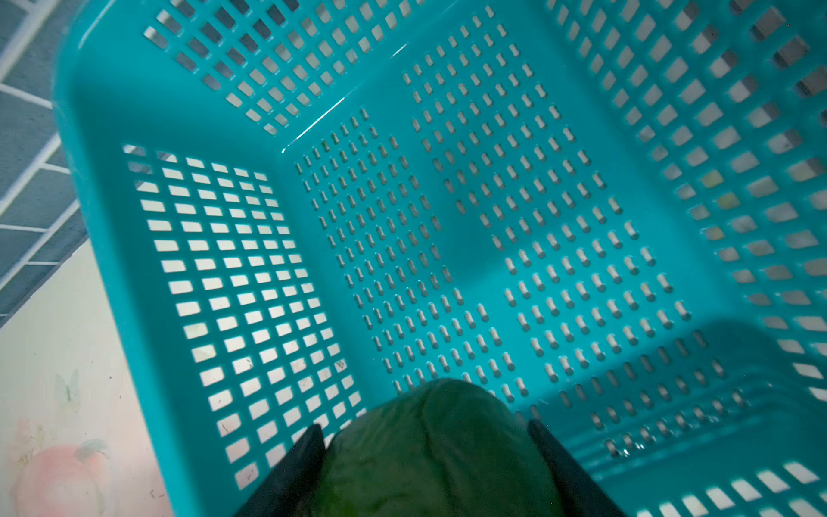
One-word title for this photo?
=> Basket
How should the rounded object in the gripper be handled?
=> Hold it gently but securely so it isn't squashed or dropped.
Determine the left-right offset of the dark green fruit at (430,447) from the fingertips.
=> 0.3 centimeters to the right
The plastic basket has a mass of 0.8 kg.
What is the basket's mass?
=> 0.8 kg
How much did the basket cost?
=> Can't tell from the photo.
